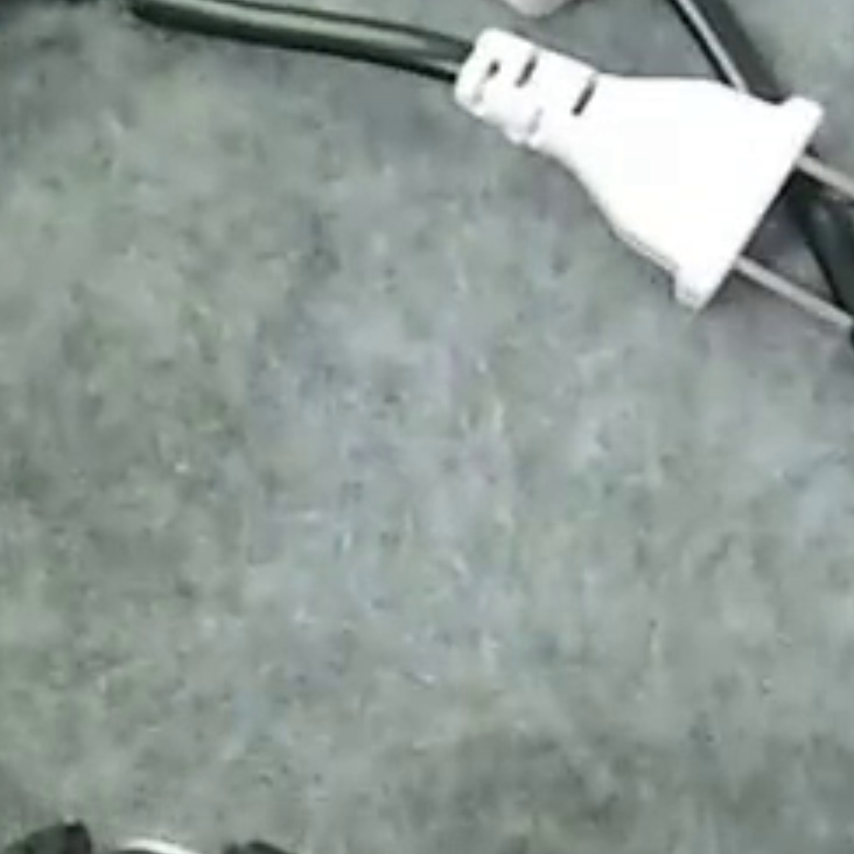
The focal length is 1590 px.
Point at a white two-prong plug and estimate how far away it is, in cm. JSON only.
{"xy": [652, 145], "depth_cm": 17.8}
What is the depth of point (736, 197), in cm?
17.4
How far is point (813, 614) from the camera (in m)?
0.177
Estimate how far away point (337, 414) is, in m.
0.192
